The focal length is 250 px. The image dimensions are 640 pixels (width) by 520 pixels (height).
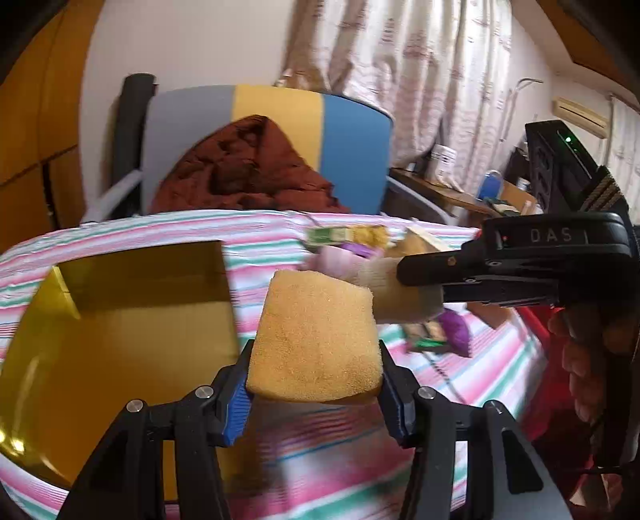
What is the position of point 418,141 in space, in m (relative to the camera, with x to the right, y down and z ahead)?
(0.593, -0.789, 1.162)

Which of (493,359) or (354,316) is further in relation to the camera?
(493,359)

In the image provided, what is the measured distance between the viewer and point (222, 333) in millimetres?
239

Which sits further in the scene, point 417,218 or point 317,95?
point 417,218

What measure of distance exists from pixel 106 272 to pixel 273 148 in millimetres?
712

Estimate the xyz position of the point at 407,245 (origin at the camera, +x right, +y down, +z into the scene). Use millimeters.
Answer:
(118, -43, 296)

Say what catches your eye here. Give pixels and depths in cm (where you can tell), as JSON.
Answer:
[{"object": "orange-yellow sponge", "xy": [315, 336], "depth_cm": 10.4}, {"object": "gold box", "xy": [119, 320], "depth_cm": 21.6}, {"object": "chair", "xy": [303, 123], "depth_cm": 87.7}, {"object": "red cloth", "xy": [556, 360]}, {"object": "dark red jacket", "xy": [248, 168], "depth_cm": 79.2}]

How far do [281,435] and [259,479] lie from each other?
4.1cm

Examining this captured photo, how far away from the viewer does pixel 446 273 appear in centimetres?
12.2

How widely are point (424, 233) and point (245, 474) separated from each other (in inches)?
18.54

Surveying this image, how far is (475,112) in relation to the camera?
3.585ft

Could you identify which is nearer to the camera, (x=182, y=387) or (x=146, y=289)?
(x=182, y=387)

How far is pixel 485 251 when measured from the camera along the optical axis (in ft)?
0.280

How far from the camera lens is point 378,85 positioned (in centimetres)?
95.9

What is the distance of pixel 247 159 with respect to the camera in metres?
0.783

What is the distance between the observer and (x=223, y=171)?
2.610ft

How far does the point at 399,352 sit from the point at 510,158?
267.5 centimetres

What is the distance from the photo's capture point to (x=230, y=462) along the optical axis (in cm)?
13.8
